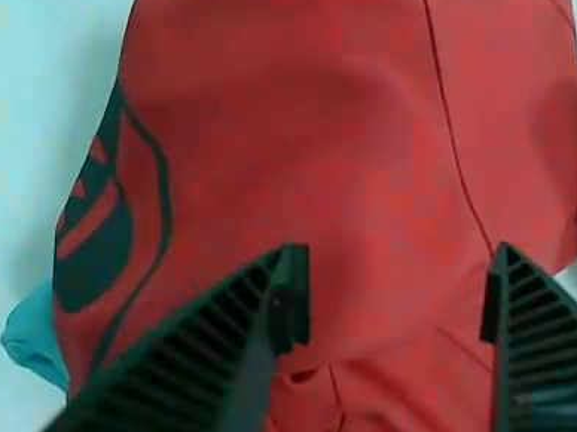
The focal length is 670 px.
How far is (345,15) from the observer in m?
0.17

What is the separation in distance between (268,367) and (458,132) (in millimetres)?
88

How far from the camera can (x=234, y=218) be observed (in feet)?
0.56

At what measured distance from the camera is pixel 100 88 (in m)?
0.26

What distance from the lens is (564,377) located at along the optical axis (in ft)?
0.30

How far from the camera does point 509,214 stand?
181mm

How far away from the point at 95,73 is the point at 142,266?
0.10 m

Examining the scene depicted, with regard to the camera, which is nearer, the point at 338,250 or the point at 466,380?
the point at 338,250

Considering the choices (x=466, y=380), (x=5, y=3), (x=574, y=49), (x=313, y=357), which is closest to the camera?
(x=313, y=357)

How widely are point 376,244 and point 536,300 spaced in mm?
64

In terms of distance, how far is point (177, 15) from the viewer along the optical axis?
0.19 meters

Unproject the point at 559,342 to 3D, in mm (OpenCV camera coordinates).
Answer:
(39, 18, 96)

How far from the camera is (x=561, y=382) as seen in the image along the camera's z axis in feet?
0.29

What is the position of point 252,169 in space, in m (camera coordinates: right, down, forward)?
(-0.009, -0.012, 0.173)

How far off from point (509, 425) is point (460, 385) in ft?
0.47

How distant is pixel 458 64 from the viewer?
0.571 feet

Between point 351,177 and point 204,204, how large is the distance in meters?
0.04

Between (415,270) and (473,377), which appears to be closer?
(415,270)

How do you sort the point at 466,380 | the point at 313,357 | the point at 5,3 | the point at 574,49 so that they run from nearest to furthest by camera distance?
the point at 313,357
the point at 574,49
the point at 466,380
the point at 5,3

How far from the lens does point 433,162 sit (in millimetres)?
171

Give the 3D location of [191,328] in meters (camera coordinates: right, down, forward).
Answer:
(-0.015, 0.018, 0.109)

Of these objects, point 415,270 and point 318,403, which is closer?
point 415,270

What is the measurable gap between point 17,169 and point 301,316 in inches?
7.01
